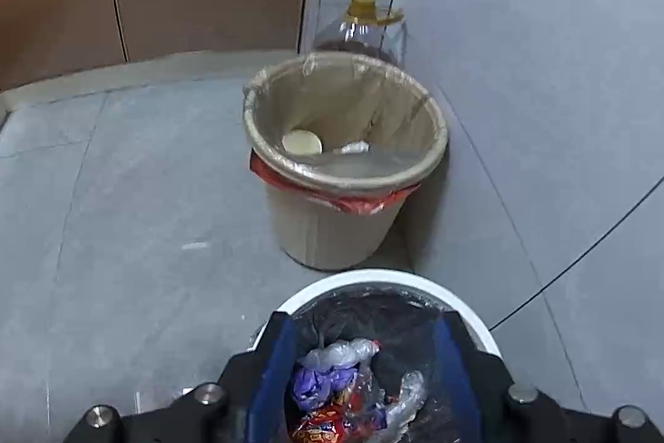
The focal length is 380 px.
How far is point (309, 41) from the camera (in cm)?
83.4
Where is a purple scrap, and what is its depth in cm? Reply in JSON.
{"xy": [313, 381], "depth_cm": 40.9}
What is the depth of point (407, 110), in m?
0.569
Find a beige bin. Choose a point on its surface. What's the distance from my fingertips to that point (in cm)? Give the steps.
Where the fingertips would meet: at (365, 320), depth ≈ 13.1 cm
Beige bin: at (344, 169), depth ≈ 43.0 cm
Ahead = object depth − fingertip depth = 43.0 − 13.1 = 29.9 cm
Right of the fingertips ≈ -2.5 cm
Down from the fingertips ≈ -9.3 cm
Straight-line distance = √(ahead² + right² + down²) = √(29.9² + (-2.5)² + (-9.3)²) = 31.4 cm
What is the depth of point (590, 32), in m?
0.253
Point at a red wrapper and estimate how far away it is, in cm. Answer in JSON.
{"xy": [322, 437], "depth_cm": 38.6}
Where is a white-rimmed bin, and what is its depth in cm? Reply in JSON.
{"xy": [390, 278], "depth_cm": 37.6}
